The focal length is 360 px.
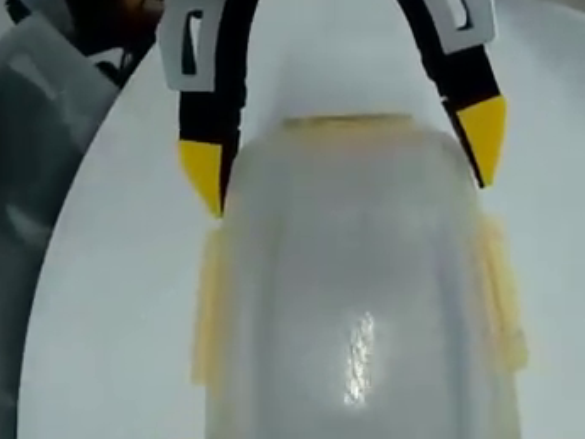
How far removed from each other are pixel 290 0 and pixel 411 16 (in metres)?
0.41

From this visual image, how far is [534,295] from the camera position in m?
0.17

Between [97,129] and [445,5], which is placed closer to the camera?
[445,5]

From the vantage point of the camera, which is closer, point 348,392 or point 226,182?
point 348,392

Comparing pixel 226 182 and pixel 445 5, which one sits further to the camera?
pixel 226 182

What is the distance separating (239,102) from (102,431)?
8.01 inches

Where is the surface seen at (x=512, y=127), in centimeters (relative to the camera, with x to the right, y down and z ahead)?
(17.4, -8.5, 25.1)

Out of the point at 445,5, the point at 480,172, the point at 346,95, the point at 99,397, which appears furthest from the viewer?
the point at 346,95

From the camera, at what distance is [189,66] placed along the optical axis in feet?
0.42

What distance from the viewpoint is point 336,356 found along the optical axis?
0.15 meters

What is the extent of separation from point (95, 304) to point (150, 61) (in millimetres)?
324

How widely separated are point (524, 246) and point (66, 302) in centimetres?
32.6

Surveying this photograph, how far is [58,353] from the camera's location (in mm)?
211

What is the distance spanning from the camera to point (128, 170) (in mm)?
293

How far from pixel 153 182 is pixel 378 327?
212mm

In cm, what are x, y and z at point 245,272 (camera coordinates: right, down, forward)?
(-2.5, 2.6, 18.2)

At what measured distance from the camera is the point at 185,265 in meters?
0.23

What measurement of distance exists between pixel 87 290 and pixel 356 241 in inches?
7.79

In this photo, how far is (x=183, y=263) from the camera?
0.23 m

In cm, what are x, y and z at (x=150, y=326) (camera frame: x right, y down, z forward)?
(-9.2, 6.2, 20.8)

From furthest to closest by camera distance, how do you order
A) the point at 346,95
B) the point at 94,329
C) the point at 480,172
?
the point at 346,95 → the point at 94,329 → the point at 480,172

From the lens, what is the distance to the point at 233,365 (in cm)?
15.9

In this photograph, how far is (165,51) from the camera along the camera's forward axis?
4.88 inches
